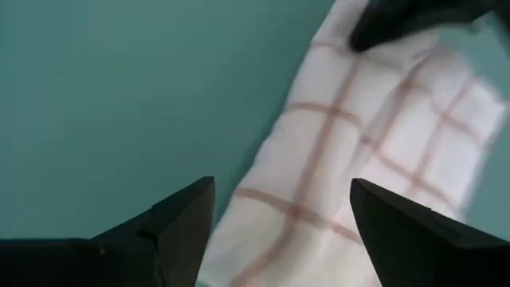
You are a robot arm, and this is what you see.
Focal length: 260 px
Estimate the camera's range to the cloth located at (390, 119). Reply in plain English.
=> The z-distance from the camera to the cloth located at (390, 119) is 9 inches.
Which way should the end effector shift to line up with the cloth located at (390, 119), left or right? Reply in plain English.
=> To center on the cloth located at (390, 119), the arm must translate right.
